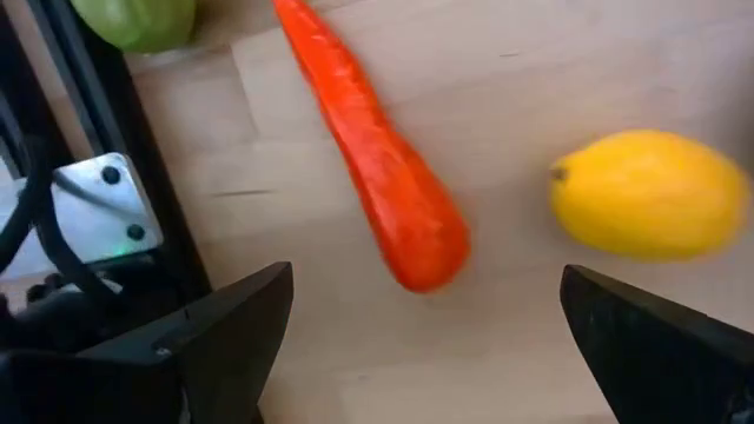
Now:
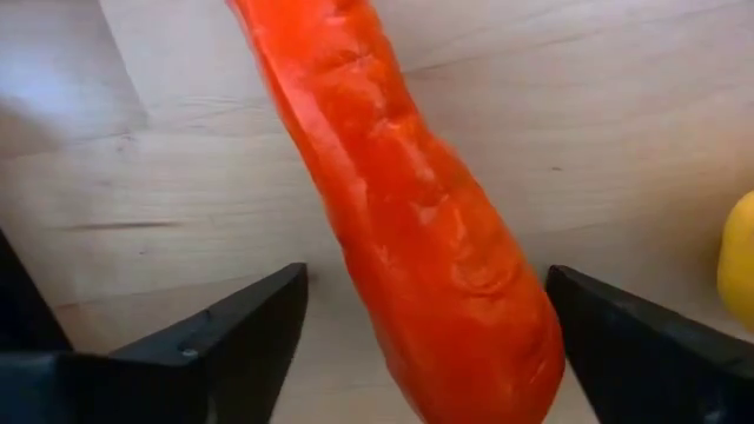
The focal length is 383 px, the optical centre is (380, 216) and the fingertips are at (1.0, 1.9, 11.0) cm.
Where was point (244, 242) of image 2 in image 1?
[309, 199]
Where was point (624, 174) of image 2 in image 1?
[509, 155]
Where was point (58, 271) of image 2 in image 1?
[205, 221]
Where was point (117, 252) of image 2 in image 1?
[238, 209]
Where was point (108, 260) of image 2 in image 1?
[233, 214]
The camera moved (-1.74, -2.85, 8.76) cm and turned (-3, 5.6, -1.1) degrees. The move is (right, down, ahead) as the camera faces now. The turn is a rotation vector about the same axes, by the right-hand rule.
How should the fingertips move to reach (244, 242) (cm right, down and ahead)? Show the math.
Match in image 1: (309, 199)
Lens distortion: small
Corrected for the turn = (309, 199) rotated by (3, -5.6, 1.1) degrees = (270, 176)
Disparity in y = 176 - 242 = -66 px
Pixels from centre = 176 - 216 = -40 px
Depth = (focal length * move down - pixels from centre * move ahead) / disparity = (383 * (-2.85) - (-40) * 8.76) / (-66) = (-1091.55 - (-350.4)) / (-66) = -741.15 / (-66) = 11.2 cm
Right of the camera = (x - centre x) * depth / focal length = (244 - 380) * 11.2 / 383 = -4.0 cm
Down from the camera = (y - centre y) * depth / focal length = (242 - 216) * 11.2 / 383 = 0.8 cm
Offset = (right, down, depth) - fingertips = (-4.0, 0.8, 11.2) - (1.0, 1.9, 11.0) = (-5.0, -1.1, 0.2) cm
Between the fingers? no
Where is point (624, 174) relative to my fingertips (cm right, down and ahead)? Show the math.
Match in image 1: (509, 155)
Lens distortion: small
Corrected for the turn = (509, 155) rotated by (3, -5.6, 1.1) degrees = (471, 138)
Disparity in x = 471 - 624 = -153 px
Pixels from centre = 471 - 380 = 91 px
Depth = (focal length * move right - pixels from centre * move ahead) / disparity = (383 * (-1.74) - 91 * 8.76) / (-153) = (-666.42 - 797.16) / (-153) = -1463.58 / (-153) = 9.6 cm
Right of the camera = (x - centre x) * depth / focal length = (624 - 380) * 9.6 / 383 = 6.1 cm
Down from the camera = (y - centre y) * depth / focal length = (174 - 216) * 9.6 / 383 = -1.1 cm
Offset = (right, down, depth) - fingertips = (6.1, -1.1, 9.6) - (1.0, 1.9, 11.0) = (5.1, -3.0, -1.4) cm
Between the fingers? no
